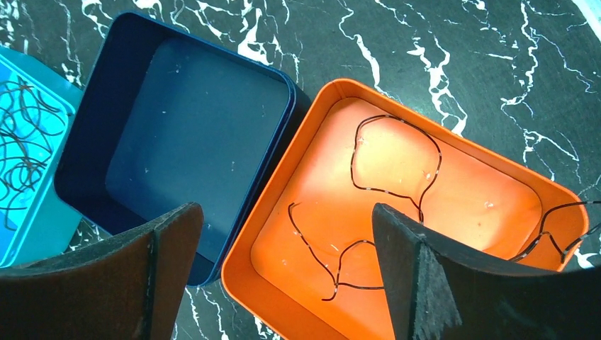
For the dark navy plastic tray near (x=191, y=113), what's the left/right correction for the gripper, in cm? Round it. Answer in a sentence.
It comes to 10 cm left.

I need to center on the shallow orange plastic tray near (x=489, y=197). Shift left or right? Tell me briefly.
Right, no doubt.

Question for the scene: gripper goes 8 cm ahead in its facing direction — is the dark navy plastic tray near (x=191, y=113) still beyond it? Write 1 for yes and 0 for no.
1

